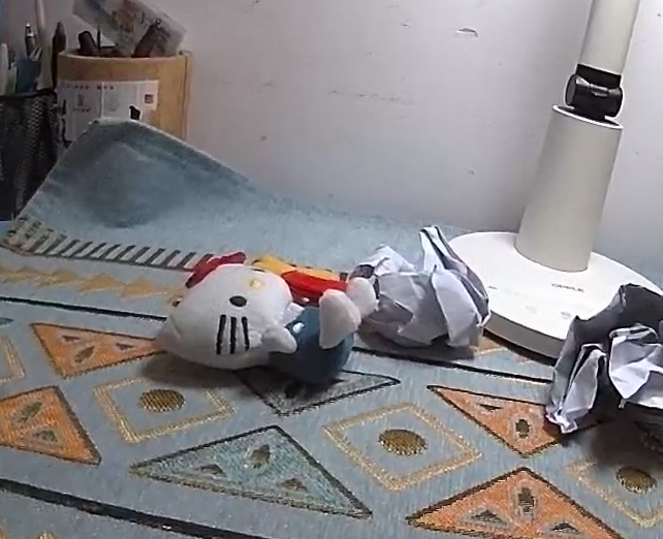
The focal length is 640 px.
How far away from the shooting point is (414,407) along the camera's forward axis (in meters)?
0.260

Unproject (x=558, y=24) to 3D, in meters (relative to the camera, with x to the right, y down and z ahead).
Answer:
(0.149, -0.178, 0.400)

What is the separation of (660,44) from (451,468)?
343 mm

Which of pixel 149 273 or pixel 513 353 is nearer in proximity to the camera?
pixel 513 353

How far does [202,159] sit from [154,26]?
0.325 feet

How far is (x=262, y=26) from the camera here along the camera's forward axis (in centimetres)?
43.4

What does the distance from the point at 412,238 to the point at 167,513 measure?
0.946ft

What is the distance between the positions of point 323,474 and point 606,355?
134 mm

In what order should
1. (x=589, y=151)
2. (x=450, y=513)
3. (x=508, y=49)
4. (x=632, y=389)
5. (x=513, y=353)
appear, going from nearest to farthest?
1. (x=450, y=513)
2. (x=632, y=389)
3. (x=513, y=353)
4. (x=589, y=151)
5. (x=508, y=49)

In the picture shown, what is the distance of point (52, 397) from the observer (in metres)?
0.243

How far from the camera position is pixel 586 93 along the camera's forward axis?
351 mm

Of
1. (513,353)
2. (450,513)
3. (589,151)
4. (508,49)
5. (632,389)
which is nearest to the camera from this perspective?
(450,513)

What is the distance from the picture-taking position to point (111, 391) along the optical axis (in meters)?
0.251

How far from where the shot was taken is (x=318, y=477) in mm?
215

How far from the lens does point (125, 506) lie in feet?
0.633

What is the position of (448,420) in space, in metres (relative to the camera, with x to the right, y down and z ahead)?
(0.048, 0.062, 0.253)

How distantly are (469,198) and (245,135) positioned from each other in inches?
6.63

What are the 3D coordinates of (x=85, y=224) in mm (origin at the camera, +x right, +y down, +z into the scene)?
(-163, -36, 405)

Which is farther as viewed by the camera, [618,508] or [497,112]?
[497,112]

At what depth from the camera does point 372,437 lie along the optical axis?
0.239m

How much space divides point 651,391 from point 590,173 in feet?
0.564

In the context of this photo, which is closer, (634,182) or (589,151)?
(589,151)

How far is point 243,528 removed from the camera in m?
0.190
